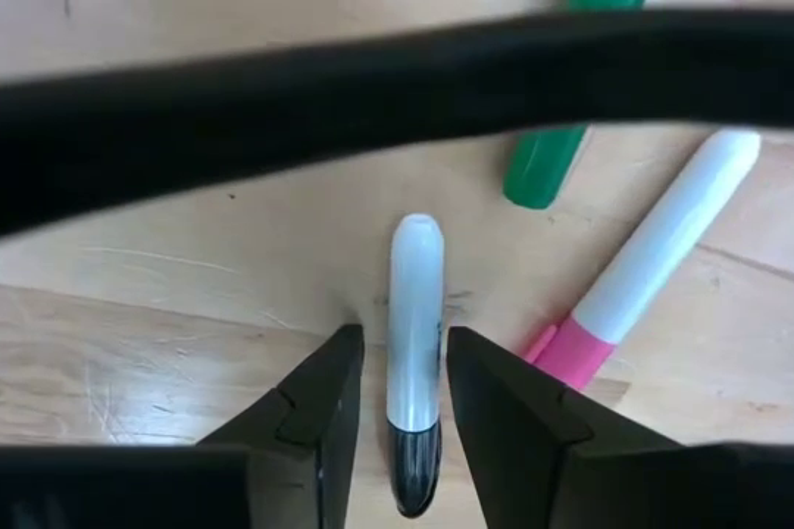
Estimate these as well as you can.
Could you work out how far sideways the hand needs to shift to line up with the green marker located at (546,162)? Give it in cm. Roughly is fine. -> Right 3 cm
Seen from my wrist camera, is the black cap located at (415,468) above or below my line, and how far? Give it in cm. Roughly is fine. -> Down 4 cm
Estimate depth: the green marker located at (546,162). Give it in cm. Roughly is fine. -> 10 cm
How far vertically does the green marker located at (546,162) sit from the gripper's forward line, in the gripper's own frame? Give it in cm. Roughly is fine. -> Up 4 cm
